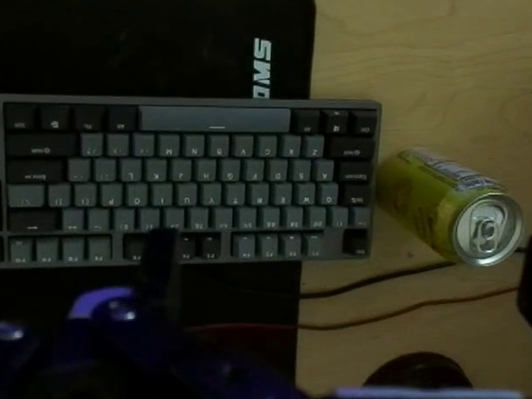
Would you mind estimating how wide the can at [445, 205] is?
6.4 centimetres wide.
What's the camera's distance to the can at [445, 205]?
It's roughly 45.2 centimetres from the lens.
